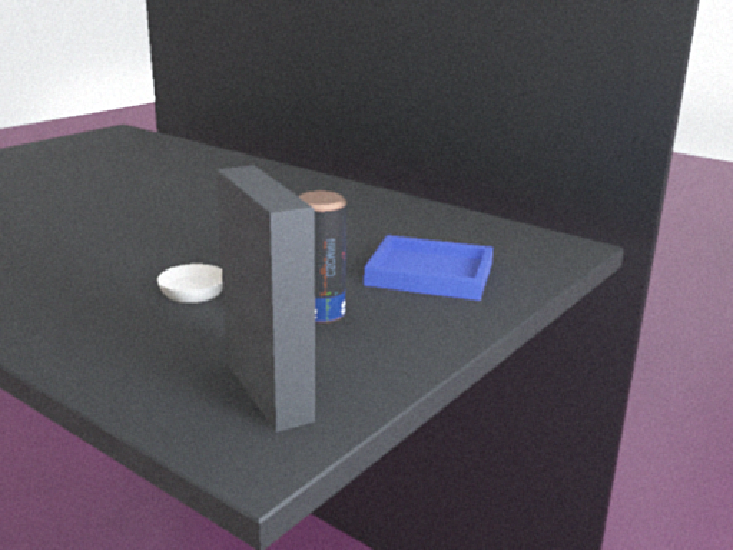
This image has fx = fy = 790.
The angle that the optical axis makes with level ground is 24°.
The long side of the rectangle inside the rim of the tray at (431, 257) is 12 centimeters.
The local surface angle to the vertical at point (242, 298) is 0°.
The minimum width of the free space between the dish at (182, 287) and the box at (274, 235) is 14 centimeters.
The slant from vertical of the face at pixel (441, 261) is 88°.
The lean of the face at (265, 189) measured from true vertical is 90°.
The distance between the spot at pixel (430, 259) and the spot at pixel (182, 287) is 31 centimeters.
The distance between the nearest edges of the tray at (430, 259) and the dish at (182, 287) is 16 centimeters.
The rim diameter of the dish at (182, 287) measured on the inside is 7 centimeters.
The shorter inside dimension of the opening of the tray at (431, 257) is 10 centimeters.
